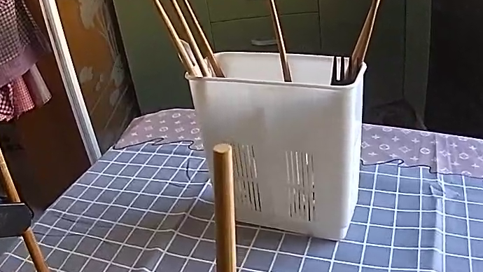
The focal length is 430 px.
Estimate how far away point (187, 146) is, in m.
0.581
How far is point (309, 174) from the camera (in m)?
0.358
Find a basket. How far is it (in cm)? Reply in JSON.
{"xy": [292, 136], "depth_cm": 34.2}
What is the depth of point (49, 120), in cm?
145.4
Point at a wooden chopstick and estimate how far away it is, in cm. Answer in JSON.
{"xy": [222, 155], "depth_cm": 11.1}
